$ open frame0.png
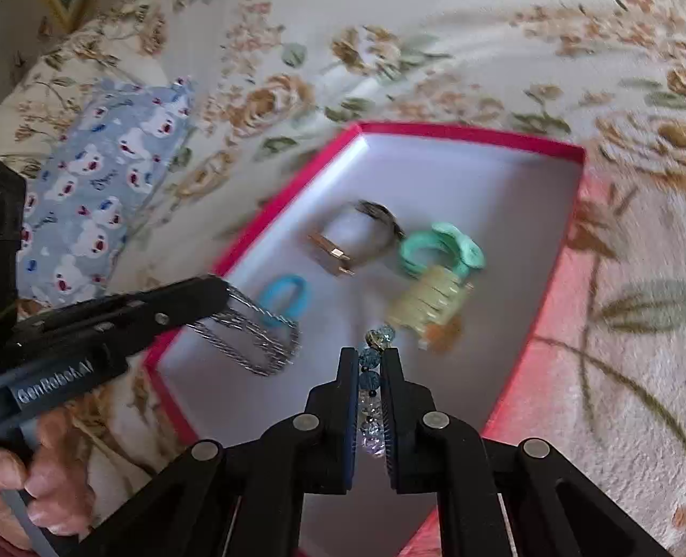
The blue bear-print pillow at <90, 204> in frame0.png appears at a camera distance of 46.4 cm.
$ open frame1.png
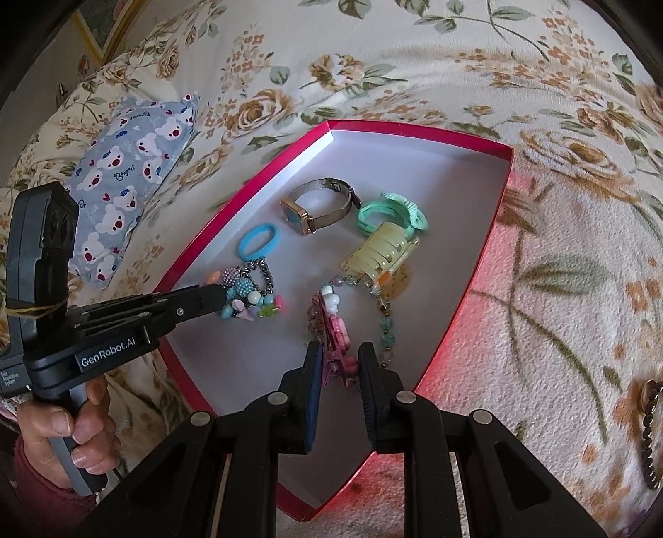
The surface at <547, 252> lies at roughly 12.8 cm from the camera.
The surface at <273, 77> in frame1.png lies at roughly 37.2 cm from the camera.
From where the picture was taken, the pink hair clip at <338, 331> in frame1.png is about 13.3 cm away.
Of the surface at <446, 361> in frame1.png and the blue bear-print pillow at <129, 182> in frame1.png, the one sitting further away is the blue bear-print pillow at <129, 182> in frame1.png.
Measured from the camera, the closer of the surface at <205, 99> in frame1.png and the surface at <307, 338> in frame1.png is the surface at <307, 338> in frame1.png.
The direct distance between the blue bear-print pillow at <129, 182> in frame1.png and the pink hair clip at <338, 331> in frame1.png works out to 61.6 cm.
